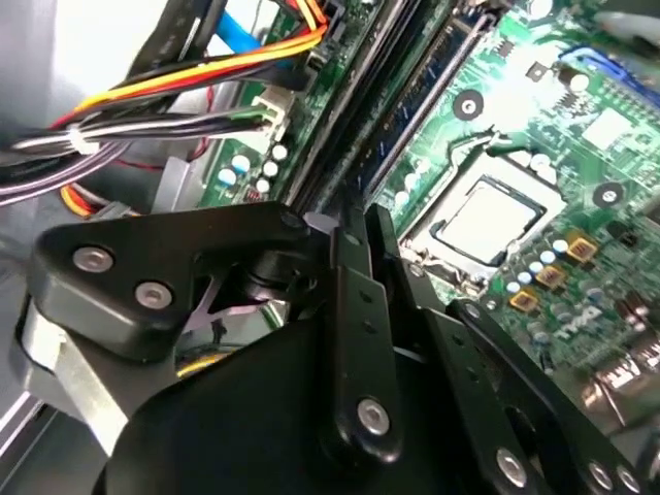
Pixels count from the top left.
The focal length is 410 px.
point (230, 171) depth = 0.18 metres
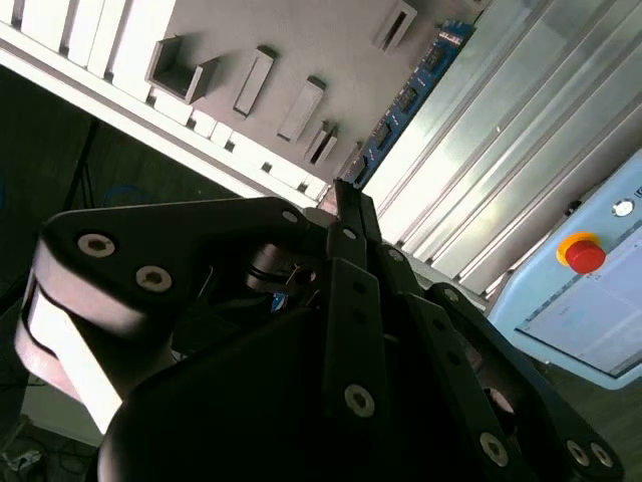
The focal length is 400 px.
point (406, 169) depth = 0.37 metres
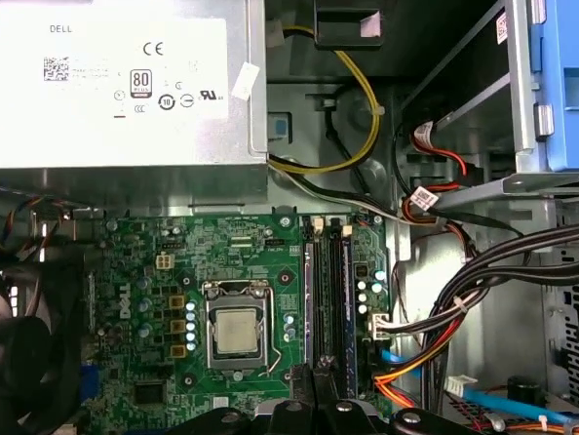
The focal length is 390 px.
point (409, 151) depth = 0.31 metres
